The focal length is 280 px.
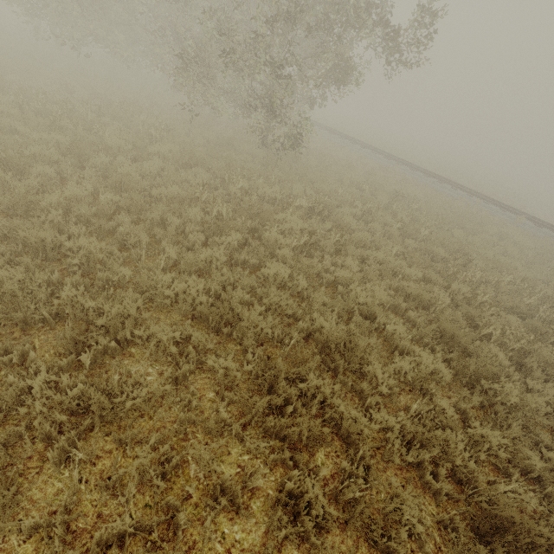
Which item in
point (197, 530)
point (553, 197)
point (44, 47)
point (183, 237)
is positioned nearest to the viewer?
point (197, 530)

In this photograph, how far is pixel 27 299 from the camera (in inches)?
141

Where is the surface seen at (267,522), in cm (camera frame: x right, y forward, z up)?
(-11, 297, -263)

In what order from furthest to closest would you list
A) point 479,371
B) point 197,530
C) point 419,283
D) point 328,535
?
point 419,283, point 479,371, point 328,535, point 197,530

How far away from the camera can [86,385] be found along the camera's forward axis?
3346 mm

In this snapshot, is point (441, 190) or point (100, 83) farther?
point (441, 190)

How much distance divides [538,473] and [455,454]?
1.72 metres

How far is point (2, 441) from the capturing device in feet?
9.00

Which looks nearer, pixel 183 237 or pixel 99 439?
pixel 99 439

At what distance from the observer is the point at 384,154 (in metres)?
21.9

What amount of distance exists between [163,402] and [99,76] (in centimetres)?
2093

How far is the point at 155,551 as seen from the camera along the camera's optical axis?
239 centimetres

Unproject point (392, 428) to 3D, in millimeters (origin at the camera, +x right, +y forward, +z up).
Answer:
(1620, 3883, -2129)

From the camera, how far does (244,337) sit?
14.8ft

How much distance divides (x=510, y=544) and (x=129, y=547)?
4048mm

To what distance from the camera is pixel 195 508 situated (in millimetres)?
2889

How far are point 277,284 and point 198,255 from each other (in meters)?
1.76

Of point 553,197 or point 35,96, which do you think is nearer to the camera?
point 35,96

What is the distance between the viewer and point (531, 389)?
5.60 m

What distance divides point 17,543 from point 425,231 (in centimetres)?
1192

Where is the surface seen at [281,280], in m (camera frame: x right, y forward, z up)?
(0.10, 5.73, -0.06)

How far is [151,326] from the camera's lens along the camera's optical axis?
3695 mm
